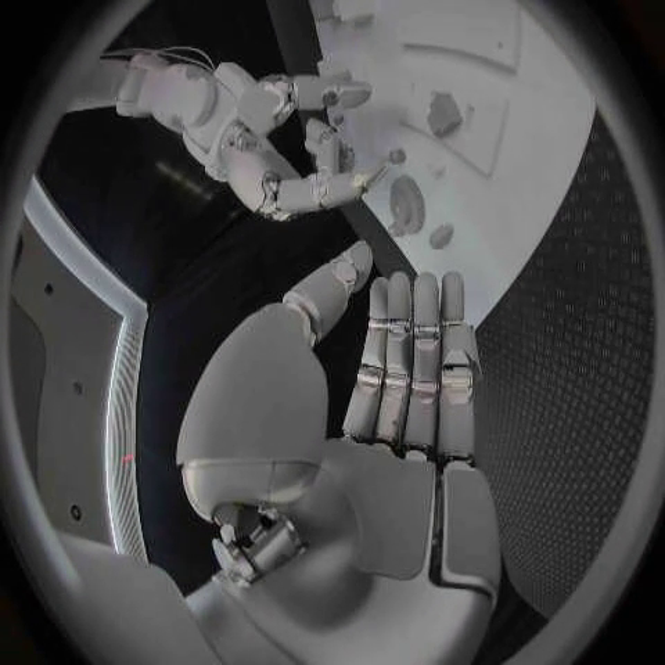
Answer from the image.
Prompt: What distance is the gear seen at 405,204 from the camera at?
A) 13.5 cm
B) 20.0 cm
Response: B

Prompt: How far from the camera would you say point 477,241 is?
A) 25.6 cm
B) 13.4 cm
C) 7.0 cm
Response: B

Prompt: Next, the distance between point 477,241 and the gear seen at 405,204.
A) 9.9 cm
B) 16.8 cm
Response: A

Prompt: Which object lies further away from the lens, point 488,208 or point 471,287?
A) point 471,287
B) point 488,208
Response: A

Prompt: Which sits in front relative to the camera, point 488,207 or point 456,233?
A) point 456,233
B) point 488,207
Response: B

